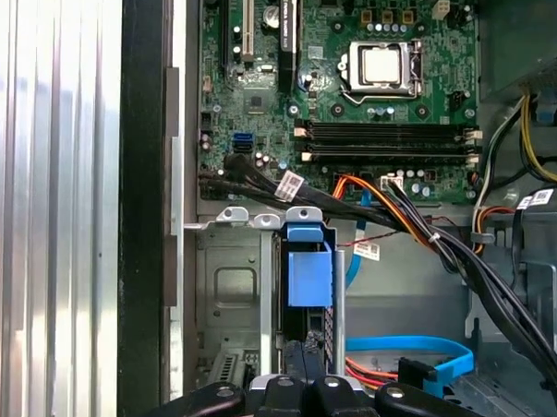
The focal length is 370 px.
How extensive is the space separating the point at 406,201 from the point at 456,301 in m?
0.131

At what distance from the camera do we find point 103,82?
0.333 meters

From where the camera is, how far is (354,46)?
12.63 inches

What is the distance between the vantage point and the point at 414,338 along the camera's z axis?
21.7cm

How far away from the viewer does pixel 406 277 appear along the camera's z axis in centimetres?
33.7

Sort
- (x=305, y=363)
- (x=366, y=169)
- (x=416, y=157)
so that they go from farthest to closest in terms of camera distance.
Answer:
(x=366, y=169)
(x=416, y=157)
(x=305, y=363)

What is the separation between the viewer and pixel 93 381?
325 millimetres

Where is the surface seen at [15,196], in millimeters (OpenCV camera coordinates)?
(-238, -11, 327)

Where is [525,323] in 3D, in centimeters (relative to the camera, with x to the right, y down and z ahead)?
(15.3, 7.1, 22.3)

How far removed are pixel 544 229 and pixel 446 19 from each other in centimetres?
20.4

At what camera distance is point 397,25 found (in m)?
0.319

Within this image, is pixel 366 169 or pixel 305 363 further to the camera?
pixel 366 169

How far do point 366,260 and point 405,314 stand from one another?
0.061 metres

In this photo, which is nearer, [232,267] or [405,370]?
[405,370]

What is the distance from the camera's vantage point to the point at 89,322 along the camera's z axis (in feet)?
1.071

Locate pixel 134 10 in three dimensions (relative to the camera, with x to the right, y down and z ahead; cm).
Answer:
(-6.3, -8.7, 16.1)

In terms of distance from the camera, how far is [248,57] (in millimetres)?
312

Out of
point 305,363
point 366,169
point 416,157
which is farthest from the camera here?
point 366,169

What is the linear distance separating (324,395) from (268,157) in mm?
228

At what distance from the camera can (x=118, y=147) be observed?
0.521ft

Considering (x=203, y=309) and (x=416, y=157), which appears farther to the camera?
(x=203, y=309)

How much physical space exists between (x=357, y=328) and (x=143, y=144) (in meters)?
0.258

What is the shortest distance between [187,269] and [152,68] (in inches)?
6.80
